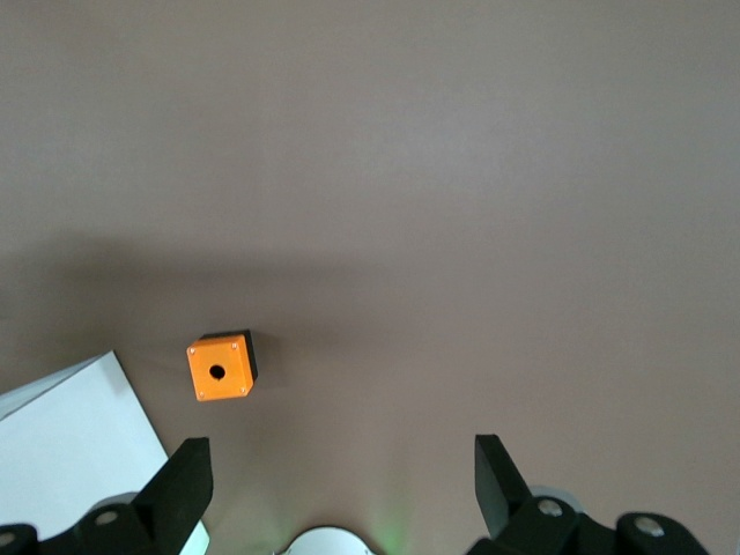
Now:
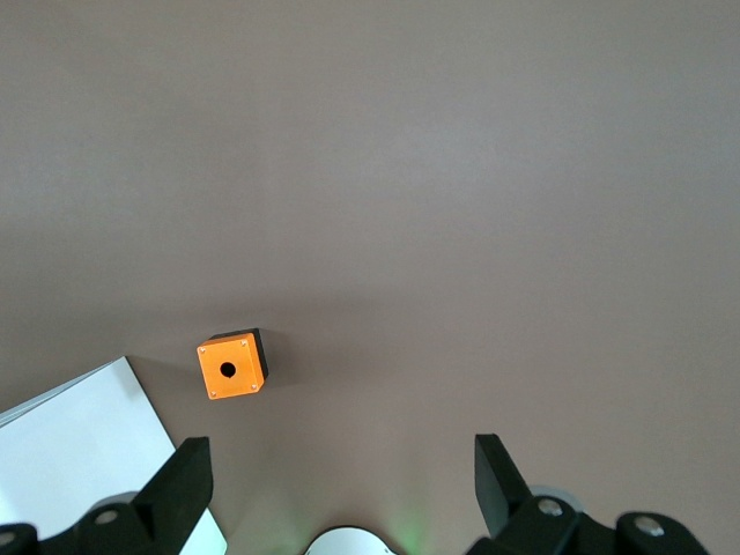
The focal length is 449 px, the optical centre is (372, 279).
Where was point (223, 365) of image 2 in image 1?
[213, 368]
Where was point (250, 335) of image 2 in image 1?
[241, 338]
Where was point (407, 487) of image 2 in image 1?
[390, 490]
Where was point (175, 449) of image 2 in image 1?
[160, 445]
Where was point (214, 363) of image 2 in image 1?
[203, 365]
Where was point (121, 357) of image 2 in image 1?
[110, 352]
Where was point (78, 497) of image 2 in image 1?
[62, 499]
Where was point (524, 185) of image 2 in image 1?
[523, 200]
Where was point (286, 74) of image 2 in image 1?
[288, 74]
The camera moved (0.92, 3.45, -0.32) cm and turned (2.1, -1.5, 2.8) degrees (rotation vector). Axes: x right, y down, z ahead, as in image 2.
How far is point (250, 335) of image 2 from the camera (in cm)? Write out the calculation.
Same point in image 1: (241, 338)
Lens distortion: small
With the camera's turn undone = (241, 338) rotated by (-2.1, 1.5, -2.8) degrees = (256, 360)
Disparity in y = 360 - 335 = 25 px
Pixels from centre = 360 - 279 = 81 px
Depth = (focal length * move down - pixels from centre * move ahead) / disparity = (449 * 3.45 - 81 * (-0.32)) / 25 = (1549.05 - (-25.92)) / 25 = 1574.97 / 25 = 63.0 cm
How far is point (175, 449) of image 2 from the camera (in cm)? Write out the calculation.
Same point in image 1: (160, 445)
Lens distortion: small
With the camera's turn undone = (160, 445) rotated by (-2.1, 1.5, -2.8) degrees = (180, 472)
Disparity in y = 472 - 449 = 23 px
Pixels from centre = 472 - 279 = 193 px
Depth = (focal length * move down - pixels from centre * move ahead) / disparity = (449 * 3.45 - 193 * (-0.32)) / 23 = (1549.05 - (-61.76)) / 23 = 1610.81 / 23 = 70.0 cm
